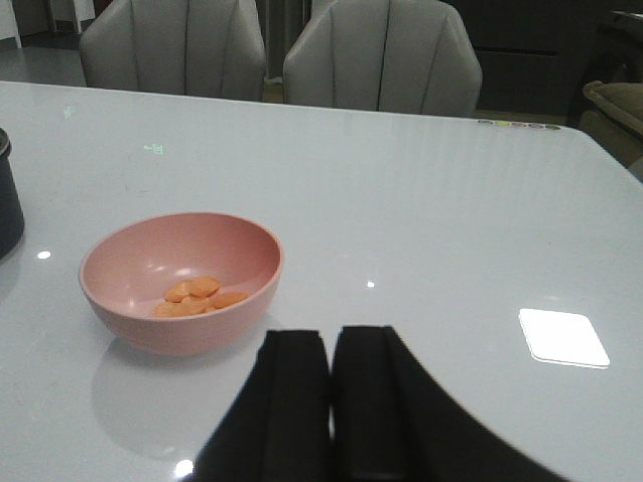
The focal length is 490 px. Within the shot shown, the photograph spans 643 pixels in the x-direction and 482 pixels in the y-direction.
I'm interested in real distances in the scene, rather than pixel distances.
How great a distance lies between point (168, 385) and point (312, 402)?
0.26 metres

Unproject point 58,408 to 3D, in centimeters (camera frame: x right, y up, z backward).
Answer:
(-15.7, -10.0, -30.1)

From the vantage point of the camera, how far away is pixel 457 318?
1.299 feet

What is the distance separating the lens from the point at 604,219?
0.56m

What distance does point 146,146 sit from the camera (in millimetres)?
679

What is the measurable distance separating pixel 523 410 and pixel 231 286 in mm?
225

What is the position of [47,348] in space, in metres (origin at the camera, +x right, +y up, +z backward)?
(-0.187, -0.073, -0.342)

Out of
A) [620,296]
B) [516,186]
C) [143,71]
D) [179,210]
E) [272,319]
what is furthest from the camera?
[143,71]

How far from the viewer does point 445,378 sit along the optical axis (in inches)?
13.38

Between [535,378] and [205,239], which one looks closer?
[535,378]

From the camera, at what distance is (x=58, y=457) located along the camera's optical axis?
0.27 m

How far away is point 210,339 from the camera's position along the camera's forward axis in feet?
1.01

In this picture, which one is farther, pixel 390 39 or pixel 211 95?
pixel 211 95

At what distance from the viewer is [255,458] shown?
76mm

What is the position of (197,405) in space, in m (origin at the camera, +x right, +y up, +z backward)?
(-0.076, -0.101, -0.308)

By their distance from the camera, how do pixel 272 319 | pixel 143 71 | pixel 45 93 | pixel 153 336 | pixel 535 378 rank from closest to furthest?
1. pixel 153 336
2. pixel 535 378
3. pixel 272 319
4. pixel 45 93
5. pixel 143 71

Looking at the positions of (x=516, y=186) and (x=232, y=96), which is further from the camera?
(x=232, y=96)

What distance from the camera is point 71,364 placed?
0.33 metres

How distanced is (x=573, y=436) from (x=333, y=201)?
0.33 metres

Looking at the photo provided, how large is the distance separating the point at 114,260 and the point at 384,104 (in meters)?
1.06

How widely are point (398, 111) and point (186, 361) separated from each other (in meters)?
1.08

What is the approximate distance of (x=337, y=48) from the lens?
4.117ft

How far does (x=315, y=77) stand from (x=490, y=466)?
1241mm
